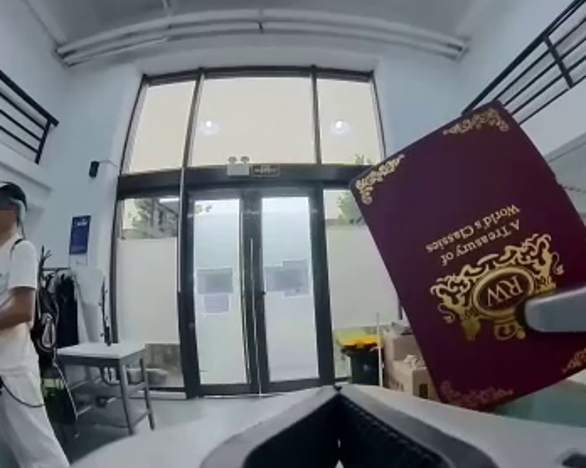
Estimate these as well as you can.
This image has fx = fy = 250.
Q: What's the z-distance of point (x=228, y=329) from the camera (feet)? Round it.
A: 9
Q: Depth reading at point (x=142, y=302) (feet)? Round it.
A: 10
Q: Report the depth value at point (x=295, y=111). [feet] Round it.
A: 12
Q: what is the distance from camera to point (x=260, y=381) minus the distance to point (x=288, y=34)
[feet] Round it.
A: -2
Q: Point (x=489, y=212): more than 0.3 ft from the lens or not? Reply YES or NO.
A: YES
